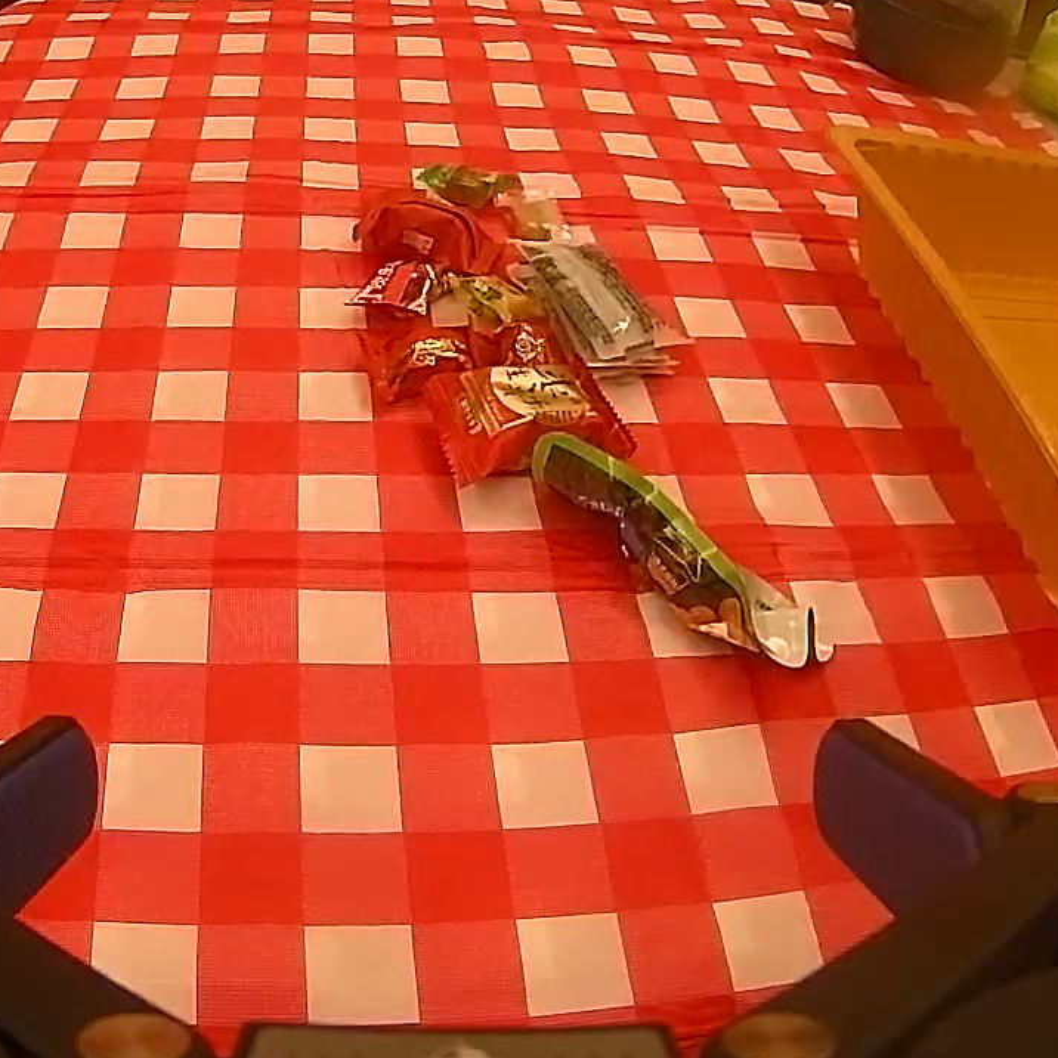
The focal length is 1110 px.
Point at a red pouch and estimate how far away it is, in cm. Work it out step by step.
Location: (489, 414)
Endpoints: (437, 432), (606, 401)
Size in pixels = √((606 - 437)² + (432 - 401)²) = 172 px
Physical size ≈ 6.2 cm
Distance from the camera = focal length · physical size / size in pixels = 1110 · 6.2 / 172 = 40.0 cm
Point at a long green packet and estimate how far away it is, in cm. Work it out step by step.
Location: (711, 594)
Endpoints: (535, 445), (808, 665)
Size in pixels = √((808 - 535)² + (665 - 445)²) = 351 px
Physical size ≈ 11.2 cm
Distance from the camera = focal length · physical size / size in pixels = 1110 · 11.2 / 351 = 35.4 cm
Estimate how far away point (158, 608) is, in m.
0.33
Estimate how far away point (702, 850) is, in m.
0.29
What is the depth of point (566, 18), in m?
0.73
